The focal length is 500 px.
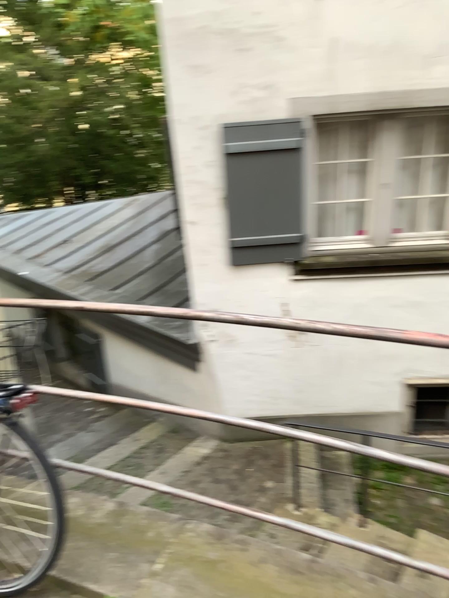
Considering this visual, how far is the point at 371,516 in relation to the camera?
3830mm

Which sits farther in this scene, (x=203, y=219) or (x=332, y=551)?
(x=203, y=219)

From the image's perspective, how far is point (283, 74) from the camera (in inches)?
153

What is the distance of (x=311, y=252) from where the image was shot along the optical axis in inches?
177

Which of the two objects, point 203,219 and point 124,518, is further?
point 203,219

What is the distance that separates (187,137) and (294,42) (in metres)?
1.10

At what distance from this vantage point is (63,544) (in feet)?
5.97

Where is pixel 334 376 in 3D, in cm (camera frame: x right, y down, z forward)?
(106, 77, 482)

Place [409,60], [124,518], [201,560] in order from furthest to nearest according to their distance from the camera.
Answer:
[409,60], [124,518], [201,560]

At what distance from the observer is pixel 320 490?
4.45 metres

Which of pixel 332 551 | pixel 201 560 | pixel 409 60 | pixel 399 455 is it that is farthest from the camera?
pixel 409 60

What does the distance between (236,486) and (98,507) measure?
2.64 m

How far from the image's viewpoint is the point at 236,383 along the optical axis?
4.93 metres

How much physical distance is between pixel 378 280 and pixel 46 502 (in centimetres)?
341

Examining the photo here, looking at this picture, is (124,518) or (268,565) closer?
(268,565)

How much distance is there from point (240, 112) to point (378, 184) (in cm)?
138

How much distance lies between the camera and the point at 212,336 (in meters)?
4.82

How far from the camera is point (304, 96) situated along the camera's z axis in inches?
155

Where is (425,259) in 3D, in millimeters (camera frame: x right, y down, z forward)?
(1806, -343, 4473)

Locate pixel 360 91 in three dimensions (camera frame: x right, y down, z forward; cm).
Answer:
(106, -162, 390)

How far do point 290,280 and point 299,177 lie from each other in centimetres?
93

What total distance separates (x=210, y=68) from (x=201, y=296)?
1942 mm

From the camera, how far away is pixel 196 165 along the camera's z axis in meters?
4.13
